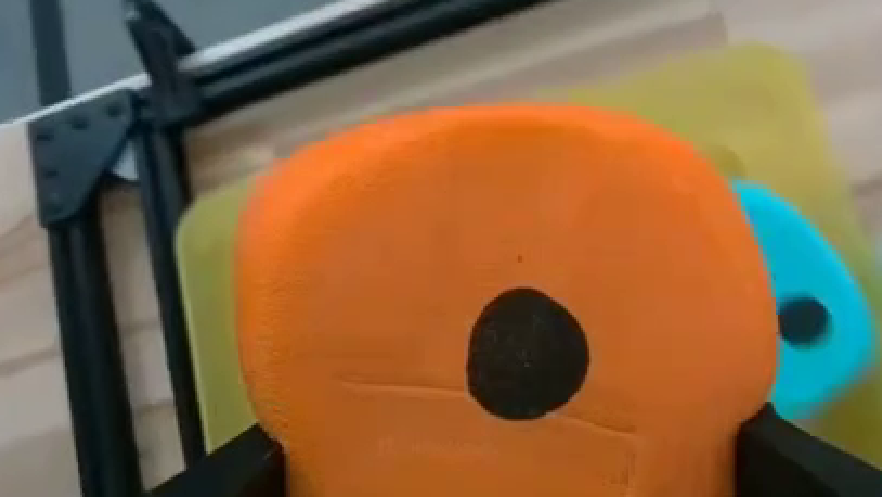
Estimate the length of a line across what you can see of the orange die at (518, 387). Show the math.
Real size ≈ 6.8 cm
Opposite edges: (261, 420), (777, 355)
Size in pixels = sqrt((777 - 261)^2 + (420 - 355)^2) = 520 px
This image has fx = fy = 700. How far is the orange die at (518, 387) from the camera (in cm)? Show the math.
Distance = focal length * real size / size in pixels = 700 * 6.8 / 520 = 9.2 cm
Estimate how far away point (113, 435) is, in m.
0.343
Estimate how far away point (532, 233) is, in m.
0.089
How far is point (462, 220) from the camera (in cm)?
8.9
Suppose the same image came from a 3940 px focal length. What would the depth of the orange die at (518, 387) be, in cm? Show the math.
Distance = focal length * real size / size in pixels = 3940 * 6.8 / 520 = 51.5 cm
